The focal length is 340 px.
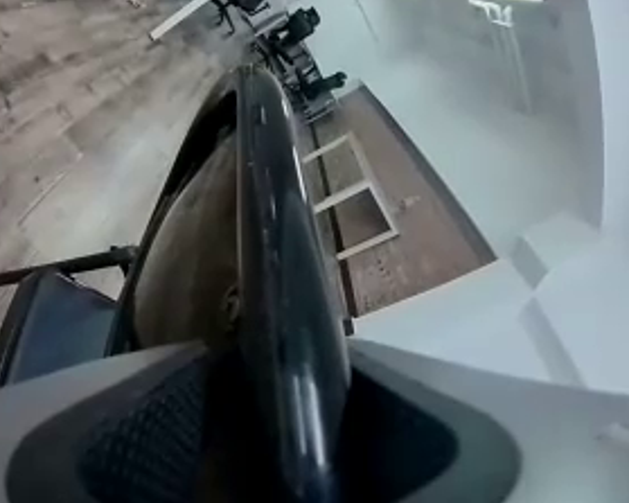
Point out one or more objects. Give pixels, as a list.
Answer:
- dark rim tube (287, 285)

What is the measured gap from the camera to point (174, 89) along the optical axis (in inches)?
67.83

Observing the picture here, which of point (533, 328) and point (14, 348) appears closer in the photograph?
point (14, 348)

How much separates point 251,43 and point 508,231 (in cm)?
438.8

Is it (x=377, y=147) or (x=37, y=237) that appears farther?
(x=377, y=147)

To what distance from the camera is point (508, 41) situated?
3.099m

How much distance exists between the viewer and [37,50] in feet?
2.661

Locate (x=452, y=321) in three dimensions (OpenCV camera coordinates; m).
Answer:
(1.062, 0.559, 2.642)

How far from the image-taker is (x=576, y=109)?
10.179ft

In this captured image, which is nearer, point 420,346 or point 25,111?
point 25,111

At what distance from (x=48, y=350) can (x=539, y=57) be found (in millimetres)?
4789

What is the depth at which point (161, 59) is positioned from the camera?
1682mm

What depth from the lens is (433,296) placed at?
9.239 feet

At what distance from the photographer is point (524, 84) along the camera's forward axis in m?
3.325

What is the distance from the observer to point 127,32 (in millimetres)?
1416

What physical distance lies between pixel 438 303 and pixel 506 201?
1.283 m

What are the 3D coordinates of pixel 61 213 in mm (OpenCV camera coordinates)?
(-720, -84, 816)

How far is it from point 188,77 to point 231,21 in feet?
7.283
